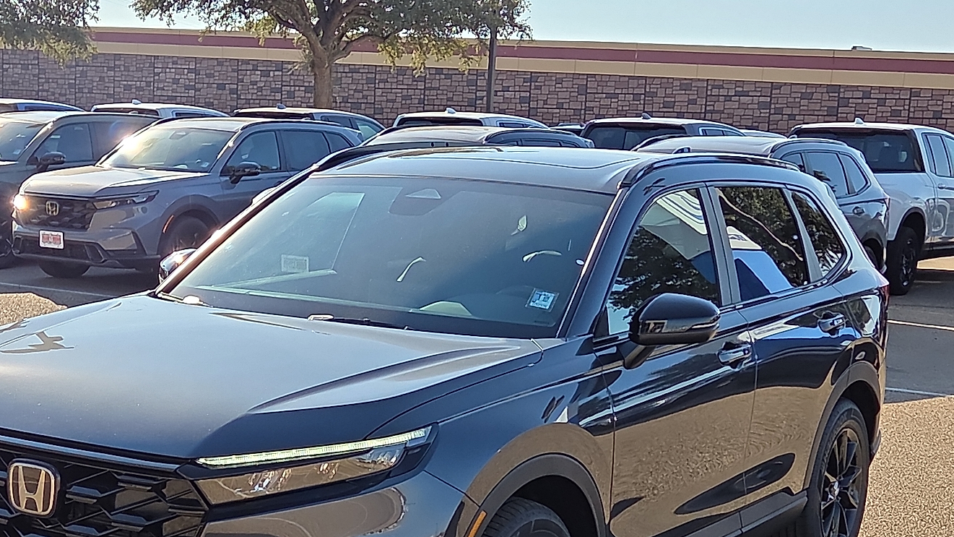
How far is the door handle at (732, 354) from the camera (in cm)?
576.2
